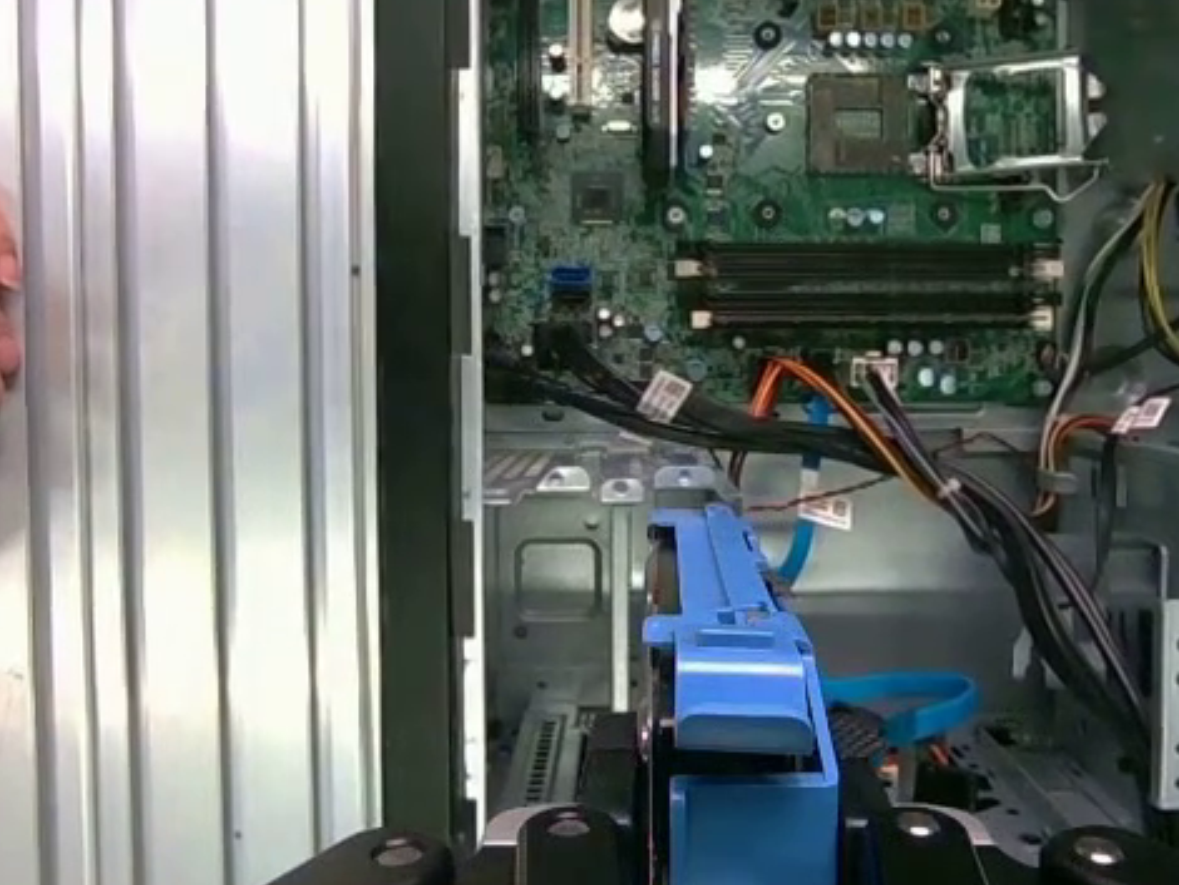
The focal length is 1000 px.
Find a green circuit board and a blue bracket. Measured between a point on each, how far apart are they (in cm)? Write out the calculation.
Green circuit board: pixel (821, 8), depth ≈ 41.1 cm
Blue bracket: pixel (753, 823), depth ≈ 12.4 cm
Gap across the image ≈ 21.6 cm
Depth gap = 41.1 - 12.4 = 28.7 cm
Straight-line distance = √(gap across the image² + depth gap²) = √(21.6² + 28.7²) = 35.9 cm
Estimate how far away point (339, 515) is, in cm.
43.4
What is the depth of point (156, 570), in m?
0.43
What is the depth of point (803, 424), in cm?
37.1
